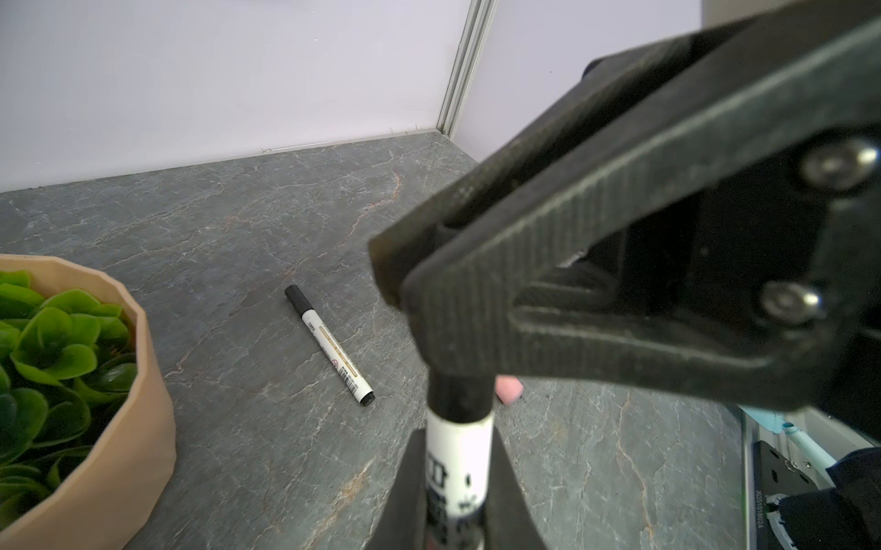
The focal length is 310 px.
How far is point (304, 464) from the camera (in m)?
0.233
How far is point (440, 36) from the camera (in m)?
0.607
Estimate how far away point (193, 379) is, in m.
0.245
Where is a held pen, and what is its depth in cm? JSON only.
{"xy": [459, 442], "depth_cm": 5.7}
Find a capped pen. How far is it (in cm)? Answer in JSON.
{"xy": [328, 345], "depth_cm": 28.5}
